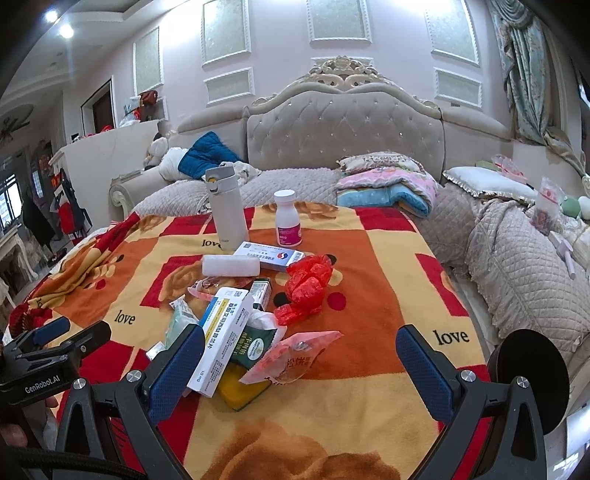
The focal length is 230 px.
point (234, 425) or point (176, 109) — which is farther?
point (176, 109)

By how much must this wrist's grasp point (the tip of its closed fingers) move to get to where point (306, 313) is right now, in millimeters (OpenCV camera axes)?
(12, 30, 161)

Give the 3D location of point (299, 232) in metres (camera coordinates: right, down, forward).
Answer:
(0.005, -0.058, 0.447)

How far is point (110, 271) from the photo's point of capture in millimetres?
413

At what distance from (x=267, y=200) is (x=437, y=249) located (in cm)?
91.8

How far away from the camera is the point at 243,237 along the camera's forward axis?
0.454 m

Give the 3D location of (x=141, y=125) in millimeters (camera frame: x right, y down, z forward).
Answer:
(-1433, -1256, 1441)

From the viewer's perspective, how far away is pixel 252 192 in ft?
3.776

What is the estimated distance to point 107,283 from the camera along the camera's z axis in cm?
38.4

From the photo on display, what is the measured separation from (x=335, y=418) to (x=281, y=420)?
0.175 feet

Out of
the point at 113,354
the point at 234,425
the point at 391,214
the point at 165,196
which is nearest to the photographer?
the point at 234,425

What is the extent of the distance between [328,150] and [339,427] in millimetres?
1567

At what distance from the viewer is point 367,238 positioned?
1.497ft

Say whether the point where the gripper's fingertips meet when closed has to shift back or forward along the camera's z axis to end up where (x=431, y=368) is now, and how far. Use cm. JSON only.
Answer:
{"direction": "back", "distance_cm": 5.9}

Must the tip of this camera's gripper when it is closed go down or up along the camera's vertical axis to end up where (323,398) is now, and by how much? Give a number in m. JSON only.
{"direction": "down", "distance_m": 0.104}

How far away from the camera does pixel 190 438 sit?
0.533 feet

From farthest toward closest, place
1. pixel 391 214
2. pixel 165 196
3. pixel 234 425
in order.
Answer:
pixel 165 196 → pixel 391 214 → pixel 234 425

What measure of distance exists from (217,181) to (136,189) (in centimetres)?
152.9

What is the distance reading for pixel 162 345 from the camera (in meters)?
0.236

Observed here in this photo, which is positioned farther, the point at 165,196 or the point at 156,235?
the point at 165,196

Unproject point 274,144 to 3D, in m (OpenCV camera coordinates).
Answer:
(-0.159, -0.850, 1.490)

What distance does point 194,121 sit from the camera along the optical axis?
158.7cm

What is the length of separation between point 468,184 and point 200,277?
150.3 centimetres

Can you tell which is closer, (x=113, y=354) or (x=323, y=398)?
(x=323, y=398)

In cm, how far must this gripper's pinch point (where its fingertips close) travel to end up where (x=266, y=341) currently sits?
10.8

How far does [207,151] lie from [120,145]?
81.8 cm

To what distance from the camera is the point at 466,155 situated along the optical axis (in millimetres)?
1242
